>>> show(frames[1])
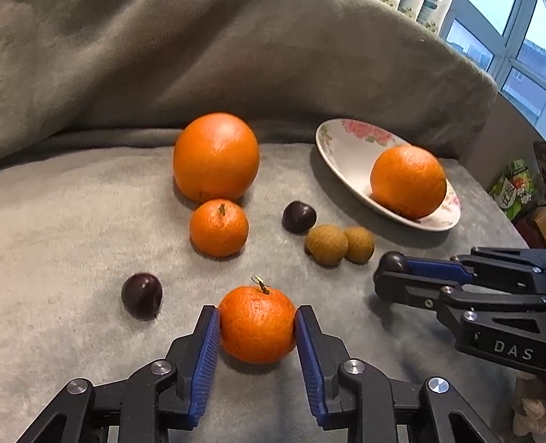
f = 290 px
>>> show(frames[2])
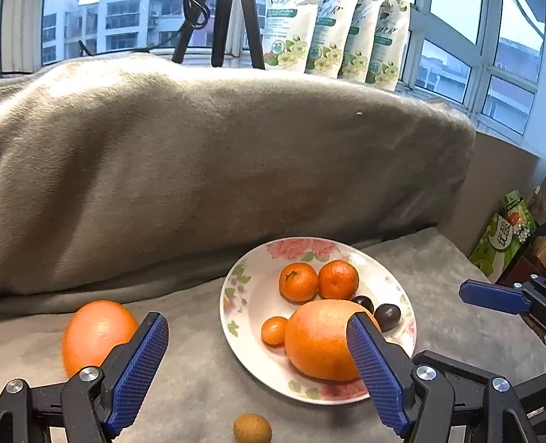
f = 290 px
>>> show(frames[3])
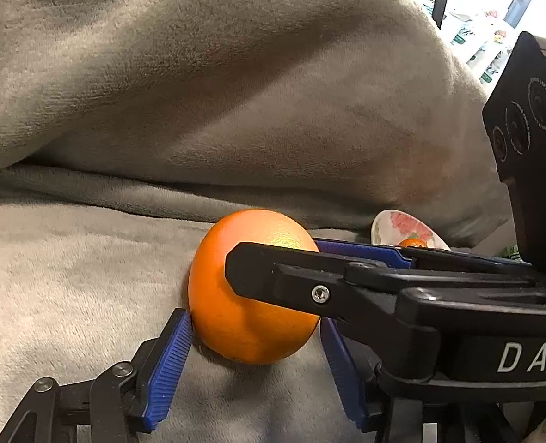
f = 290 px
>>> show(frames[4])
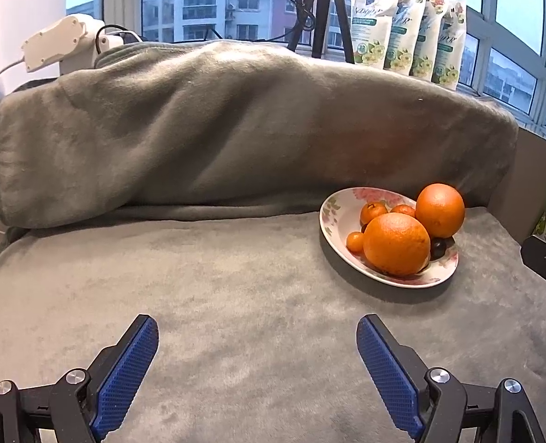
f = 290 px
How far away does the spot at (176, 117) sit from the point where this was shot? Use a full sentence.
The spot at (176, 117) has a depth from the camera of 10.5 inches.
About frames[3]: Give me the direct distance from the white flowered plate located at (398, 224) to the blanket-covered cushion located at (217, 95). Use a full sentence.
A straight line from the white flowered plate located at (398, 224) to the blanket-covered cushion located at (217, 95) would be 8.4 inches long.
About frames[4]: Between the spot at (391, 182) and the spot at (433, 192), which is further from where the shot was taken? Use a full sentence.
Of the two, the spot at (433, 192) and the spot at (391, 182), the farther is the spot at (391, 182).
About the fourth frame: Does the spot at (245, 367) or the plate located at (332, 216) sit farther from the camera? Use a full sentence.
Out of the spot at (245, 367) and the plate located at (332, 216), the one further from the camera is the plate located at (332, 216).
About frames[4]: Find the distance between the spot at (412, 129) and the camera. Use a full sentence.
In camera coordinates, the spot at (412, 129) has a depth of 13.1 inches.
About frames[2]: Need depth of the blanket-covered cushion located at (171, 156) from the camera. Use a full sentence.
The camera sees the blanket-covered cushion located at (171, 156) at a depth of 7.4 inches.
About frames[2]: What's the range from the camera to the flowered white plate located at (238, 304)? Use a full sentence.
The flowered white plate located at (238, 304) is at a depth of 9.1 inches.
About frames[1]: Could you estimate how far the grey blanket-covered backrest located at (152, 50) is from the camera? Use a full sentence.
From the lens, the grey blanket-covered backrest located at (152, 50) is about 7.1 inches away.
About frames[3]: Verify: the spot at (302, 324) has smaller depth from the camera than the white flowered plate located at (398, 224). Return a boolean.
true
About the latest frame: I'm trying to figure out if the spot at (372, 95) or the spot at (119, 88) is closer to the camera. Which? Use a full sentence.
Of the spot at (372, 95) and the spot at (119, 88), the shallower in depth is the spot at (119, 88).
